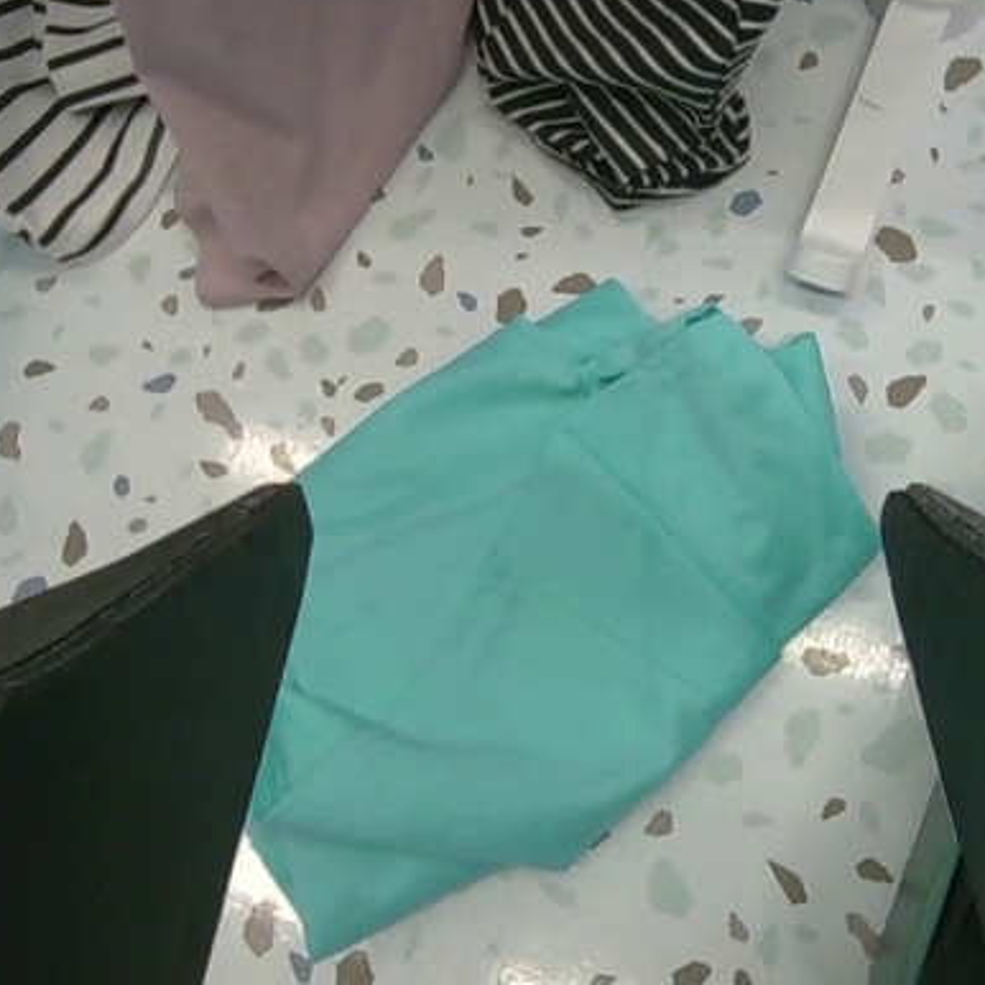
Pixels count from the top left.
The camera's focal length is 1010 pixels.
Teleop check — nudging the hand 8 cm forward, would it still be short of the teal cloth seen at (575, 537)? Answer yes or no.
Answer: Yes
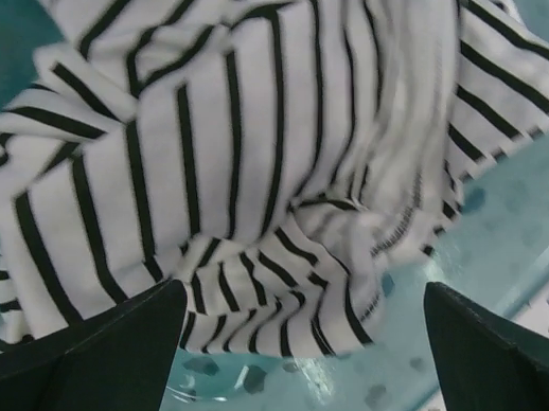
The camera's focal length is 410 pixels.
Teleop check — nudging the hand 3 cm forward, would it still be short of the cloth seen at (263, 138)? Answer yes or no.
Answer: Yes
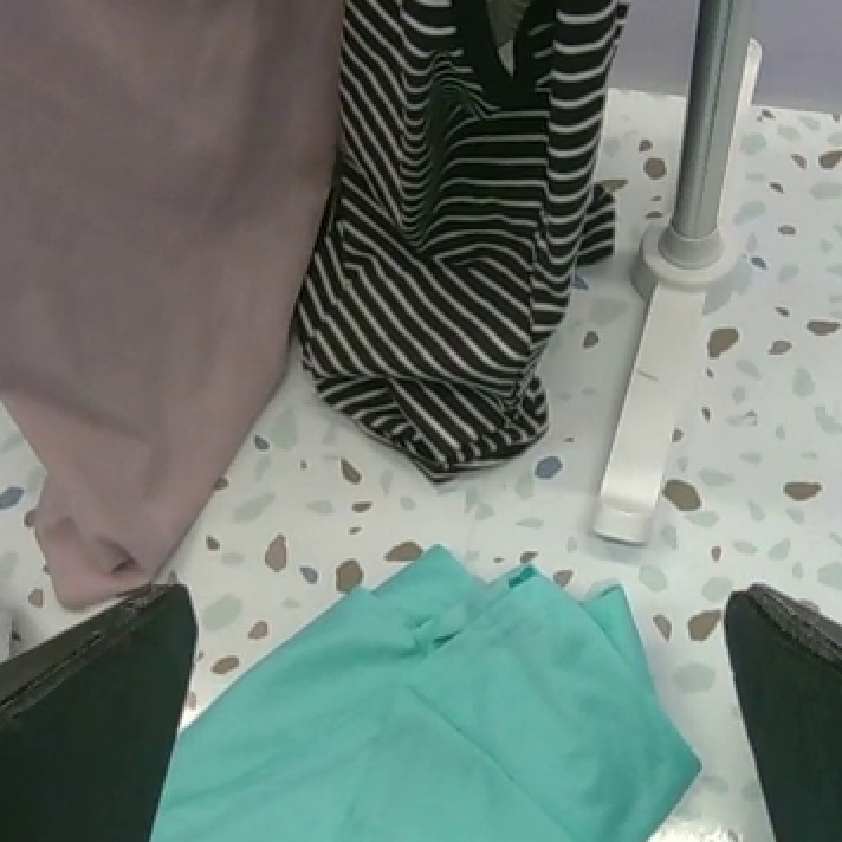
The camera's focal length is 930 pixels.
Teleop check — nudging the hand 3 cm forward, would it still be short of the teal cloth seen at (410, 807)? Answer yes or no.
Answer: Yes
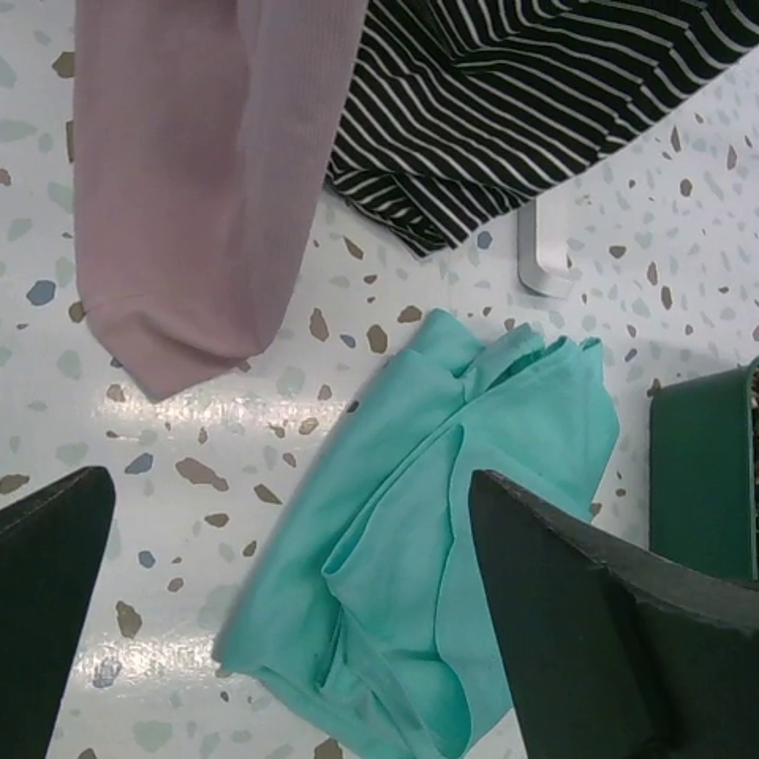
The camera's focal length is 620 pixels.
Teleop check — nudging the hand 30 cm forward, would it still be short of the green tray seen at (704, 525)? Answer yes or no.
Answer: No
